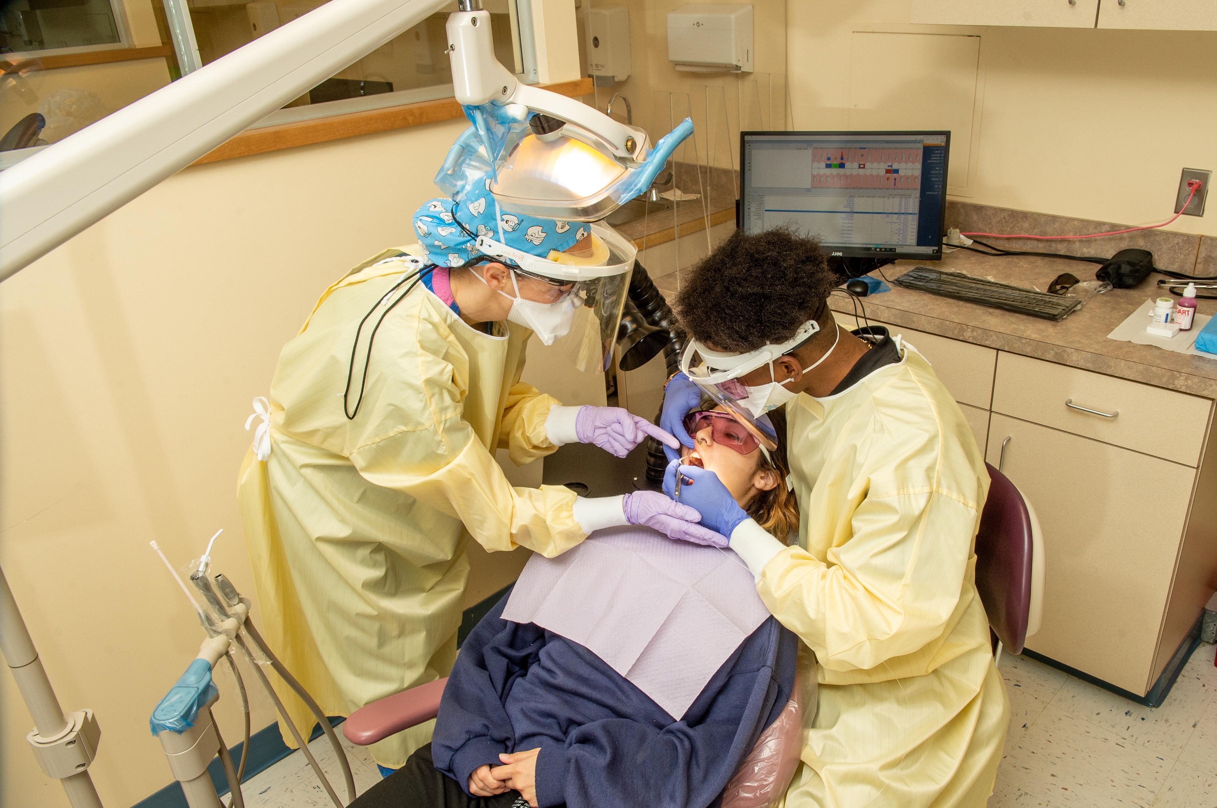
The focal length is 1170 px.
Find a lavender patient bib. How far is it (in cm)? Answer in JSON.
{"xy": [644, 607], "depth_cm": 196.4}
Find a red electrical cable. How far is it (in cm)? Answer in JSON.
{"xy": [1103, 234], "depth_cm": 276.7}
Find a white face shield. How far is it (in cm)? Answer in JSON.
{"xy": [581, 288], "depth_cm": 195.5}
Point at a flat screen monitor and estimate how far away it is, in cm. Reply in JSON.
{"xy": [847, 188], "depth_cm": 286.9}
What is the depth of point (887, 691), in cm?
185.6
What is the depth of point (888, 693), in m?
1.85
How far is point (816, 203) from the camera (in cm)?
291.6
